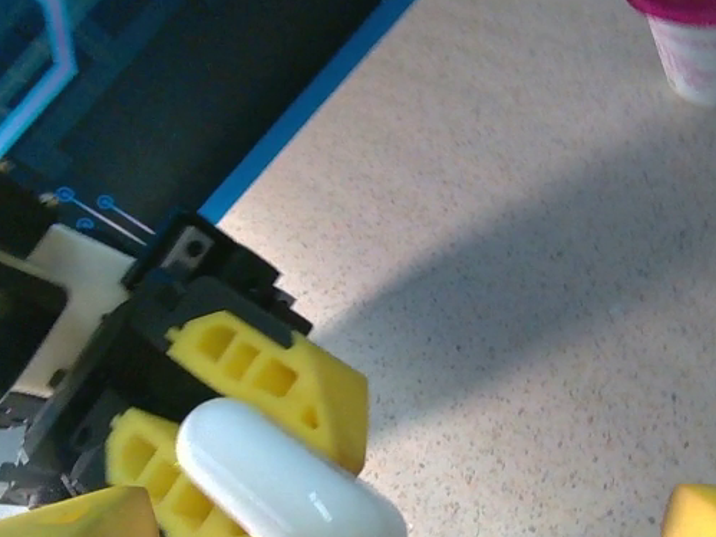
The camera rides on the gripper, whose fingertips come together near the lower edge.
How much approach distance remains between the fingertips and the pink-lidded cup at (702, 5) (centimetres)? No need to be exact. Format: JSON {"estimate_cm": 32}
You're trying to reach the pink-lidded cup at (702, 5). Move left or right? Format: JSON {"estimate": "right"}
